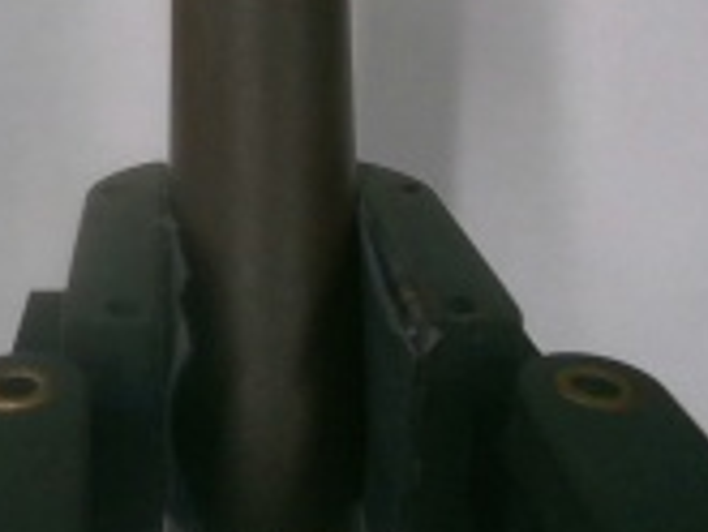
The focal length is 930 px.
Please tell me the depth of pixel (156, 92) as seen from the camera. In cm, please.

about 18.7 centimeters

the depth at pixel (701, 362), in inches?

about 6.5 inches

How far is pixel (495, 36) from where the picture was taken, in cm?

about 19.9 centimeters

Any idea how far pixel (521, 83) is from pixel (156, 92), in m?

about 0.073 meters

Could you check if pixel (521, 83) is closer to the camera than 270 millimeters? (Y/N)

Y

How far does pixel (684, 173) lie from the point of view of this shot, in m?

about 0.185 meters

